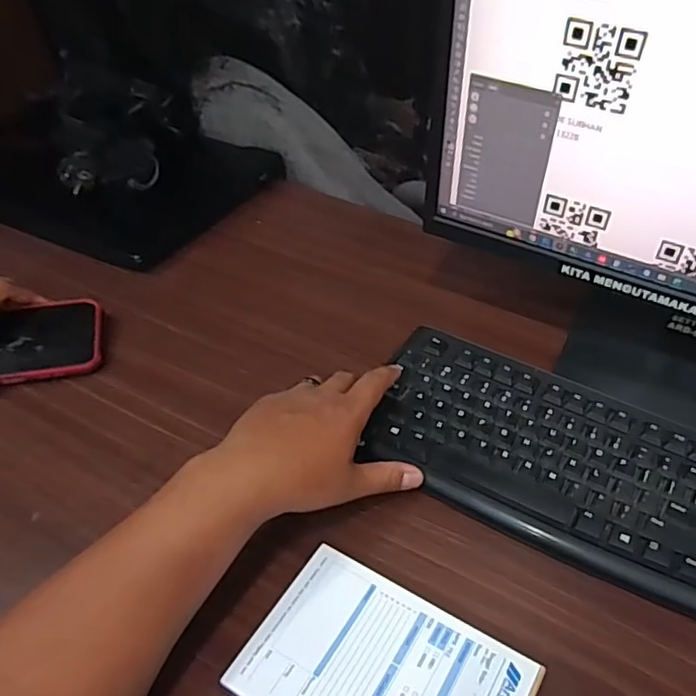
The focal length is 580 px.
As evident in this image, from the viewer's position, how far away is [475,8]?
0.427 m

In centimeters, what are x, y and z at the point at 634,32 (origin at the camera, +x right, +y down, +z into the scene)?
(18.5, -19.7, 37.7)

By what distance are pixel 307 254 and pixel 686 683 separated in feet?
1.774

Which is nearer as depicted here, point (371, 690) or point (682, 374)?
point (371, 690)

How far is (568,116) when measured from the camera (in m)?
0.426

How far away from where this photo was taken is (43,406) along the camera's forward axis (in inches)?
20.60

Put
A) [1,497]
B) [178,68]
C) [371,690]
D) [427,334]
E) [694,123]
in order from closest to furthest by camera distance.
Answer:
[371,690]
[694,123]
[1,497]
[427,334]
[178,68]

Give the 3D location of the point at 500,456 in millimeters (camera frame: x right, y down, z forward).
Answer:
(119, 86, 424)

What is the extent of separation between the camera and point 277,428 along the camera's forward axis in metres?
0.376

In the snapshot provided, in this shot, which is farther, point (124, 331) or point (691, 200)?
point (124, 331)

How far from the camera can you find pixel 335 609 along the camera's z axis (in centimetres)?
35.9

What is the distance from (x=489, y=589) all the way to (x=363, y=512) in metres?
0.106

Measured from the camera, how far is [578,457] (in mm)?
416

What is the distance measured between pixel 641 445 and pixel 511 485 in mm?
110

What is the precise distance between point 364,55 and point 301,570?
528mm

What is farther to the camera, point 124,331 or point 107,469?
point 124,331

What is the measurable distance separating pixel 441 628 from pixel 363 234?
0.491 m

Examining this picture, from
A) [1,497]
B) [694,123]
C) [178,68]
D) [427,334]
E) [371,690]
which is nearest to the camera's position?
[371,690]

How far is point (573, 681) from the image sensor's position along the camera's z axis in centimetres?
31.7

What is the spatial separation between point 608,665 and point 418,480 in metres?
0.175

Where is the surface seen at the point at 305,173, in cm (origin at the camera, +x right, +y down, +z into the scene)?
(-4.7, -21.5, 79.2)

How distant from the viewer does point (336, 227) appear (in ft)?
2.395

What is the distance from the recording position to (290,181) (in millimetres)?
815
